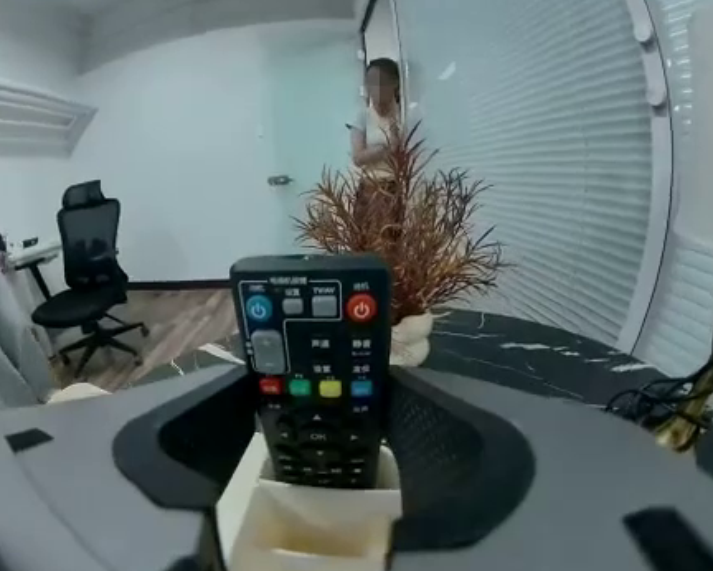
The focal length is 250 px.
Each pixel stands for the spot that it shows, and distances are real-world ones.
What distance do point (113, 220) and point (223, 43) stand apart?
6.050 ft

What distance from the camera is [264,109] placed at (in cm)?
170.4

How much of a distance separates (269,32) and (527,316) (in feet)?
8.857

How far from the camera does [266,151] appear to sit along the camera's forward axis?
184.3 centimetres

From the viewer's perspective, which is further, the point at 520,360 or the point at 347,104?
the point at 347,104

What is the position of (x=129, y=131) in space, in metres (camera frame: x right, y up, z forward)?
(-2.170, 1.438, 1.517)

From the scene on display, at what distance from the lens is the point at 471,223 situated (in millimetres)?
780

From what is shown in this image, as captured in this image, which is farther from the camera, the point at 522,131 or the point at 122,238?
the point at 122,238

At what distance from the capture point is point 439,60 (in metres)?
0.694

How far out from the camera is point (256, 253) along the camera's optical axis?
7.138 ft

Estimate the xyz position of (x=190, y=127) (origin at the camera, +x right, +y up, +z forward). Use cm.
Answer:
(-146.3, 138.7, 164.3)

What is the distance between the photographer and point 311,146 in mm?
1882

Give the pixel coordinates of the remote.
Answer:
[309,357]

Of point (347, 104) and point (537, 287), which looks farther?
point (347, 104)

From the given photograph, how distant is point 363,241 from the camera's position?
0.228 metres

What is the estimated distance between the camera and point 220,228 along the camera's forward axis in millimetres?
2040

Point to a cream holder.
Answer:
(309, 545)

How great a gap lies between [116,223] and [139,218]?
0.933 m

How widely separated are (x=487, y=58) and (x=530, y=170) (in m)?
0.350
